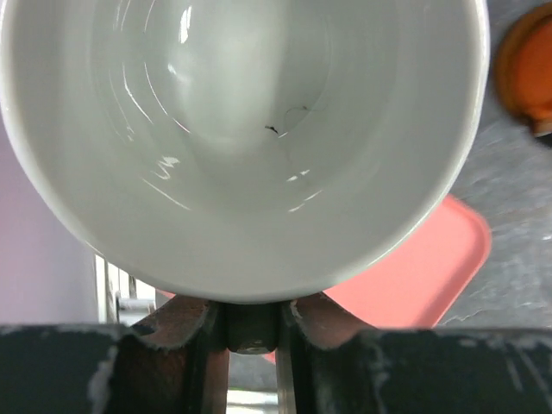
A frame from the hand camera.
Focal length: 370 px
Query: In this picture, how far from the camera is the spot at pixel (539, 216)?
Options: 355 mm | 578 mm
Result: 355 mm
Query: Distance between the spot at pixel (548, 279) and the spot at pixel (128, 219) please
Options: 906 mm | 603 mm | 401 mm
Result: 401 mm
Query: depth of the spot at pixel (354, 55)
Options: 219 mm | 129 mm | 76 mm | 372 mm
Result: 129 mm
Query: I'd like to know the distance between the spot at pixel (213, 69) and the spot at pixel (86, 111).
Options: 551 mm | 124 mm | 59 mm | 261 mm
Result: 59 mm
